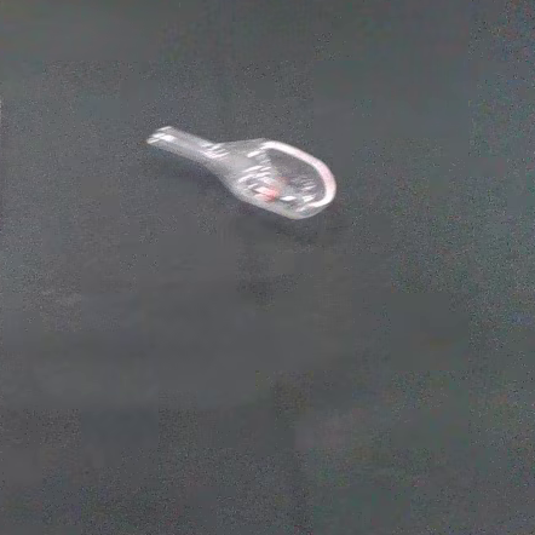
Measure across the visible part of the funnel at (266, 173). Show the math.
Actual size ≈ 11.3 cm
Edges: (155, 131), (334, 199)
Size in pixels = √((334 − 155)² + (199 − 131)²) = 191 px
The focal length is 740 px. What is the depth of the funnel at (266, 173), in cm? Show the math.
Distance from the camera = focal length × actual size / size in pixels = 740 × 11.3 / 191 = 43.8 cm
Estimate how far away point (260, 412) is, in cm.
35.8
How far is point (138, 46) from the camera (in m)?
0.491
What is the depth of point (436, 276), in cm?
42.0
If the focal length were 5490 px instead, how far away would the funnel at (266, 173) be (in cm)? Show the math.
Distance from the camera = focal length × actual size / size in pixels = 5490 × 11.3 / 191 = 324.8 cm
